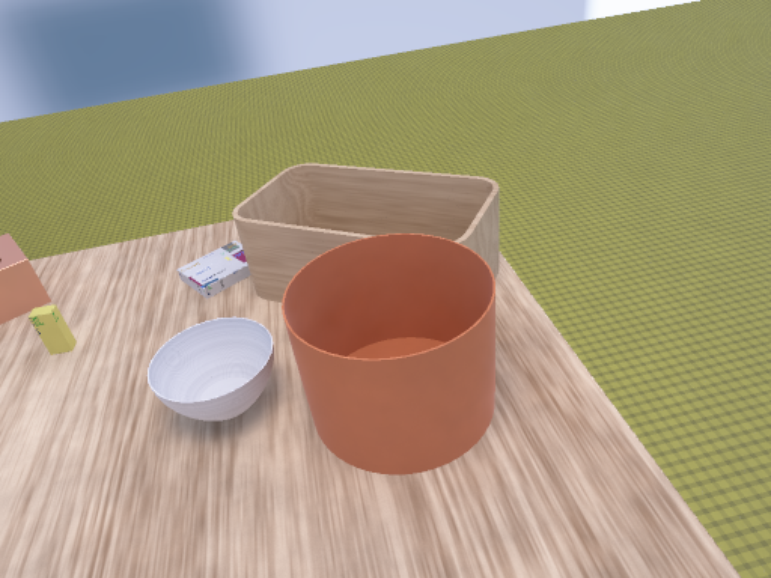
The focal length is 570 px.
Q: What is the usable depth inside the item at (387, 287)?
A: 12.4 cm
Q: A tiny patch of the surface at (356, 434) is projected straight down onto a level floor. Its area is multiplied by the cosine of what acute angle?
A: 89 deg
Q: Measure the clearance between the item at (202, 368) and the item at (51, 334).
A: 17.1 cm
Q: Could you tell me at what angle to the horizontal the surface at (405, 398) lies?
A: 90 deg
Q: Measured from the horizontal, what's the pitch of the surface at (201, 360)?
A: 58 deg
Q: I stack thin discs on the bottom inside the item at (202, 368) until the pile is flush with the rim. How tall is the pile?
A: 5.4 cm
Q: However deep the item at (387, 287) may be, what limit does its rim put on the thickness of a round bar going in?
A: 16.8 cm
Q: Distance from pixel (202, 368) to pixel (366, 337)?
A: 16.7 cm
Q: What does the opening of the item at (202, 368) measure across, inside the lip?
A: 11.1 cm
